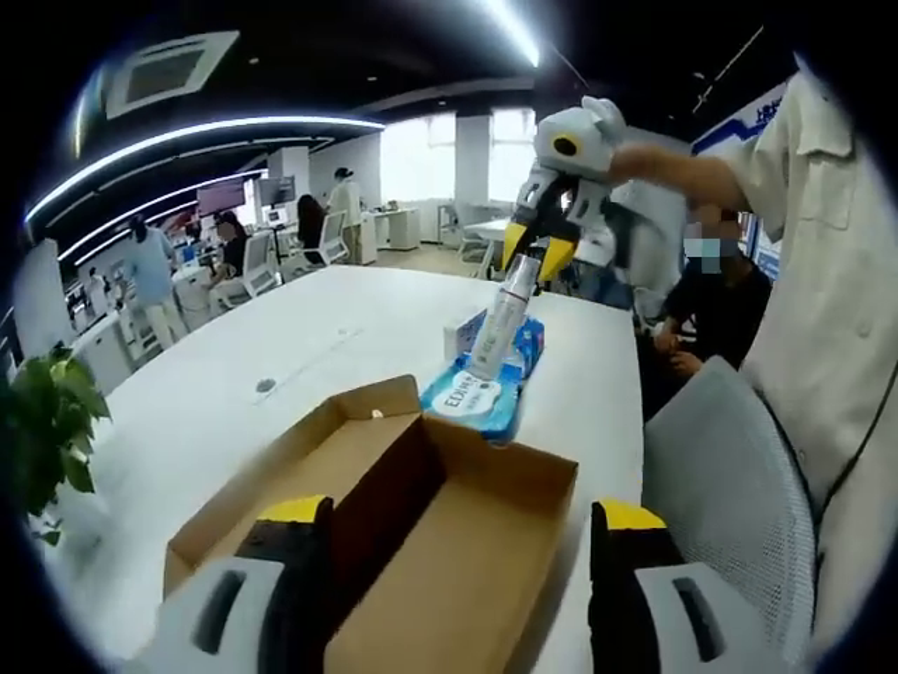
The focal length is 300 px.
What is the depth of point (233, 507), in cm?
22.2
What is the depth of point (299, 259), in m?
2.509
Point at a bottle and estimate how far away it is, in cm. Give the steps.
Position in the image: (503, 322)
Edge pixels: (477, 377), (532, 259)
Span in the image = sqrt((532 - 477)^2 + (377 - 259)^2) = 130 px
True span: about 11.9 cm
Distance = focal length * true span / span in the image = 300 * 11.9 / 130 = 27.5 cm
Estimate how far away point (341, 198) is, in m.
2.857
